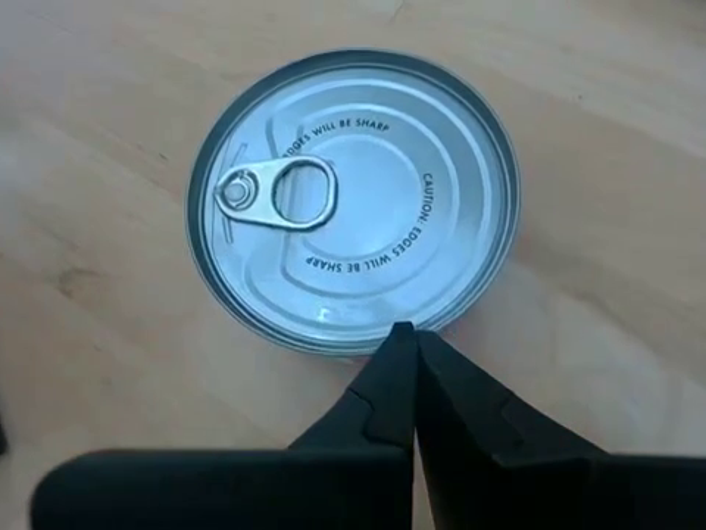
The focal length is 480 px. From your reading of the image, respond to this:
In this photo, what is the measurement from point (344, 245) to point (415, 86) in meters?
0.045

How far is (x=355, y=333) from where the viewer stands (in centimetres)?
11.6

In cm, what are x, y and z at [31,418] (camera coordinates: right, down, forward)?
(-9.7, 4.6, 14.6)

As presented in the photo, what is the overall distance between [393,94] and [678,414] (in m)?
0.116

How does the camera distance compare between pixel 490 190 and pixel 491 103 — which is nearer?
pixel 490 190

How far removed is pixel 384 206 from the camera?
0.395ft

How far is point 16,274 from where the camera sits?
15.8 centimetres

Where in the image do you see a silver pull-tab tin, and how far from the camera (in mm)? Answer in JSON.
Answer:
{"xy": [352, 199], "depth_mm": 122}

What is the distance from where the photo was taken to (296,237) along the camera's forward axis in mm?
122

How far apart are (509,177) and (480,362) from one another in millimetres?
53

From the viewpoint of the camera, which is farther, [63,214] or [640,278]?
[63,214]

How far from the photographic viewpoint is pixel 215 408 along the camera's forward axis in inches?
5.53

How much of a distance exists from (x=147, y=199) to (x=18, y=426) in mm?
79

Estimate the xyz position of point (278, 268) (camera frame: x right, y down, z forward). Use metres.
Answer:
(-0.019, 0.001, 0.121)

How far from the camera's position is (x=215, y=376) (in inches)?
5.62

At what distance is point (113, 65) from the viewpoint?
0.570ft

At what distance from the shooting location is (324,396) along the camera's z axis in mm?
138

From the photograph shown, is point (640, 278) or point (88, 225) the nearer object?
point (640, 278)
